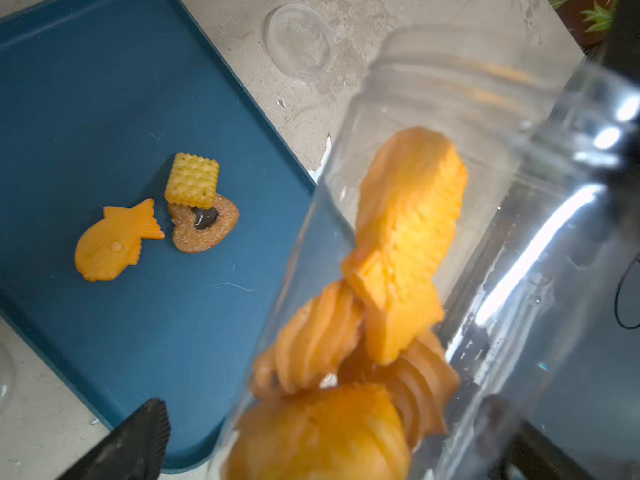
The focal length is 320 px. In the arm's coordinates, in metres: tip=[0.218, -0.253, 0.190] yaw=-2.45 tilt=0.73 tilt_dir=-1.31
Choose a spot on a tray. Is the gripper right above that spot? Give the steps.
Tray: at (16, 103)
Where the gripper would land: (324, 419)
Error right in the picture ≈ -0.164 m
Error up in the picture ≈ 0.159 m
Picture right, in the arm's axes = (cos(yaw), sin(yaw)) = (cos(-2.45), sin(-2.45)) = (-0.770, -0.638)
Picture up, in the arm's axes = (-sin(yaw), cos(yaw)) = (0.638, -0.770)
Move = error right × picture right + error up × picture up = -0.164 × (-0.770, -0.638) + 0.159 × (0.638, -0.770) = (0.228, -0.018) m
Goal = tip + move = (0.218, -0.253) + (0.228, -0.018) = (0.446, -0.271) m
Length of the move = √(0.228² + (-0.018)²) = 0.229 m
Lined up (within 0.02 m)? 0.229 ≥ 0.02, so no
